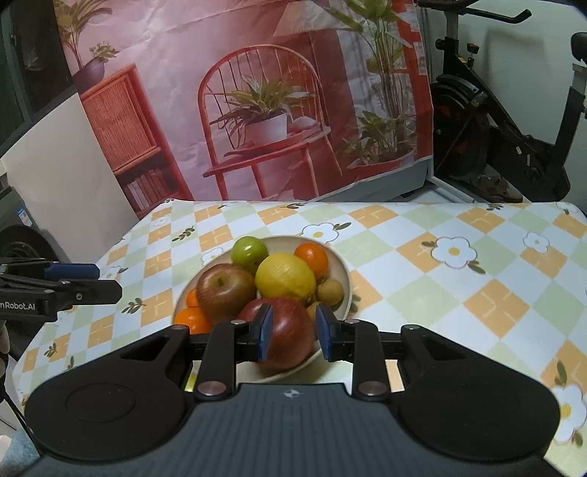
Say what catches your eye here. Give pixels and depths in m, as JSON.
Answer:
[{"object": "green apple", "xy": [248, 250], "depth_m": 0.314}, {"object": "beige bowl", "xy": [341, 270], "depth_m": 0.275}, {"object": "lemon", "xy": [284, 275], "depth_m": 0.245}]

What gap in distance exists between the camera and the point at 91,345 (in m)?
0.303

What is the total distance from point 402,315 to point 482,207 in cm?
23.1

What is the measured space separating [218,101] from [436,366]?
87.2 centimetres

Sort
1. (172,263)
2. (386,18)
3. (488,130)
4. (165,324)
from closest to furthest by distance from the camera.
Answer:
(165,324) < (172,263) < (386,18) < (488,130)

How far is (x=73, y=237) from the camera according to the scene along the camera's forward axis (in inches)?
40.87

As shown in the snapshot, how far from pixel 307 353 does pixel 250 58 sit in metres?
0.836

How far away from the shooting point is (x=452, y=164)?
110.9 cm

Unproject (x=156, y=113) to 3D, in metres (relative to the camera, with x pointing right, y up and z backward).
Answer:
(-0.412, 0.390, -0.692)

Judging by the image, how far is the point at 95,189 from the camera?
993 millimetres

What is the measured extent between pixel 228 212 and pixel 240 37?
58.7 cm

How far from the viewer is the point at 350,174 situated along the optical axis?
103.6cm

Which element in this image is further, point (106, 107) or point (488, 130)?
point (488, 130)

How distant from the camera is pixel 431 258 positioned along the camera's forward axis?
11.12 inches

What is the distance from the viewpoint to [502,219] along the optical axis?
294 mm

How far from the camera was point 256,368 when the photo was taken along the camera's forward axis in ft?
0.748

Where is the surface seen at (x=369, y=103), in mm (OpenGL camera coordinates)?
(292, 520, -902)

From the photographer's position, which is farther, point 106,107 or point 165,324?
point 106,107
